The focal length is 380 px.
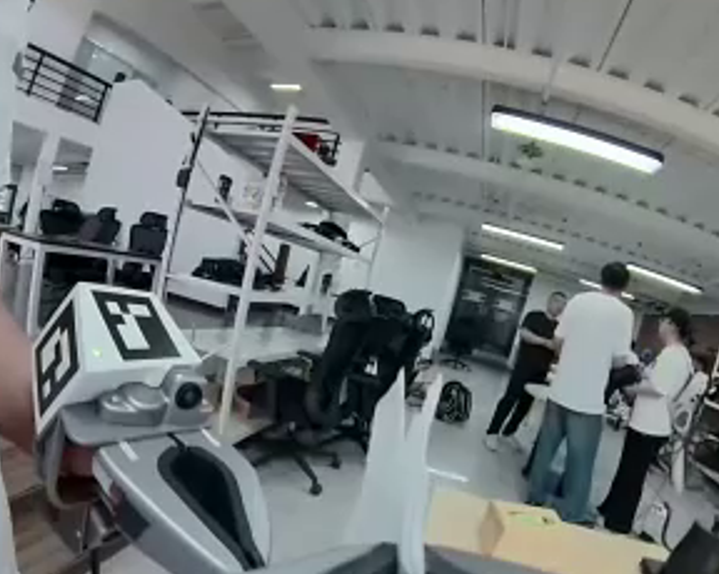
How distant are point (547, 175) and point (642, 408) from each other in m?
2.73

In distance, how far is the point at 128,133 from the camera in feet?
18.46

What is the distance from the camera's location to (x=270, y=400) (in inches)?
75.94

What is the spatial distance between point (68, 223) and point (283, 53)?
2501mm

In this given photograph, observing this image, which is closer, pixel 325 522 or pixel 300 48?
pixel 325 522

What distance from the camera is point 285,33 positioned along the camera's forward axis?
236.9 cm

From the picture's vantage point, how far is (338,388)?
6.620 feet

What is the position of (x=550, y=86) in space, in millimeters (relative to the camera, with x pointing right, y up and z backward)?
(1108, 1264, -2046)

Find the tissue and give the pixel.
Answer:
[403, 470]

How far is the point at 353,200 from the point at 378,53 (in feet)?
3.58

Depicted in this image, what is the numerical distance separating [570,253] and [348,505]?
4445 millimetres

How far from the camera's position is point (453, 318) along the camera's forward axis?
5166 millimetres

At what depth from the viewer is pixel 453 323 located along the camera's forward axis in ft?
16.94

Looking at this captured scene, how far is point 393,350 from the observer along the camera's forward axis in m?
2.78

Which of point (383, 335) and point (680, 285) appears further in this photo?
point (680, 285)

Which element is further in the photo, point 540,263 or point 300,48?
point 540,263

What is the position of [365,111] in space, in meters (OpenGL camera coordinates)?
(0.037, 1.740, -3.669)

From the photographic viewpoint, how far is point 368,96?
3.35 m
